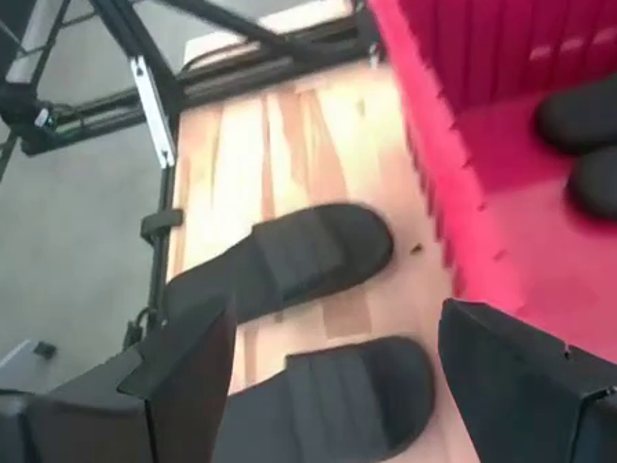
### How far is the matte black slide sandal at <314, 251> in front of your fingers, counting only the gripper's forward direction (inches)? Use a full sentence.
Depth-wise, along the approach, the matte black slide sandal at <314, 251> lies in front of the fingers by 12.3 in.

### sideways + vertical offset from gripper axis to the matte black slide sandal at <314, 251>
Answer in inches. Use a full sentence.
In gripper coordinates, pointing the fingers straight at the matte black slide sandal at <314, 251> calls for a shift of 0.4 in to the right and 4.8 in down.

